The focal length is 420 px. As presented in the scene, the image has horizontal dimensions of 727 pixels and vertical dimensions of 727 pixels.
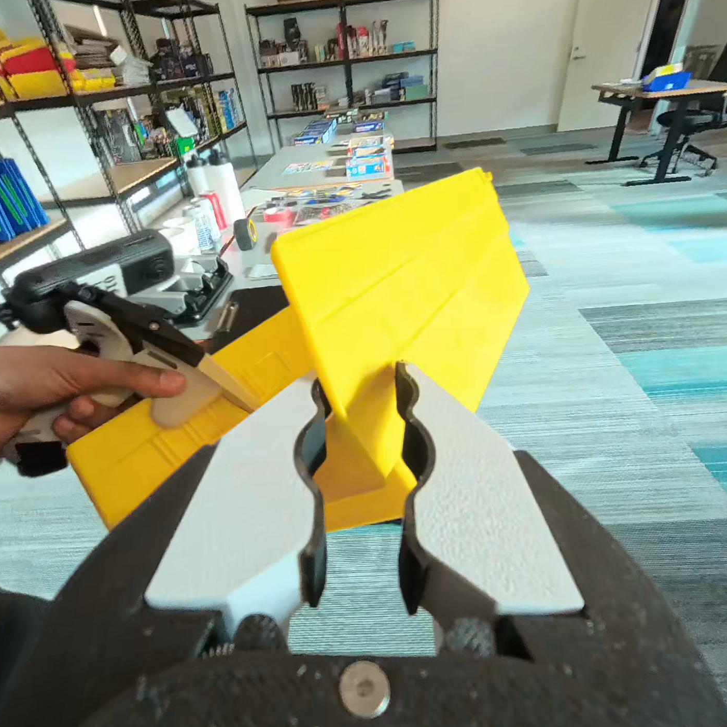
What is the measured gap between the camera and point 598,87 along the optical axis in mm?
4479

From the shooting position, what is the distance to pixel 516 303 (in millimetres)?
299

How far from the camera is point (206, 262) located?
1.07m

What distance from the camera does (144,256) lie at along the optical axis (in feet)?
1.12

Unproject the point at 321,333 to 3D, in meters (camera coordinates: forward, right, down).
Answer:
(0.124, -0.012, -0.008)

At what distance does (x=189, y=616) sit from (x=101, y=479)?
0.821 ft

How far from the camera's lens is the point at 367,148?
257.8 cm

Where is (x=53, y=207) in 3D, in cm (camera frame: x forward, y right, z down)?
(280.3, -198.0, -97.5)

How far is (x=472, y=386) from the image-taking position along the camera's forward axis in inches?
8.02

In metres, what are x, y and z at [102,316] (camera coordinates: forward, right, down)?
(0.287, -0.175, -0.029)

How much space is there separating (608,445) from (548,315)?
98.4 centimetres

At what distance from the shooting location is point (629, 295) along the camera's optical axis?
2452 mm

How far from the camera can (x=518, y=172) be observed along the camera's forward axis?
196.17 inches

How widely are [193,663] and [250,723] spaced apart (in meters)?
0.01

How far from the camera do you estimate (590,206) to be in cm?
380.1

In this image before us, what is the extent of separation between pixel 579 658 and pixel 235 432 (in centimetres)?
7.8
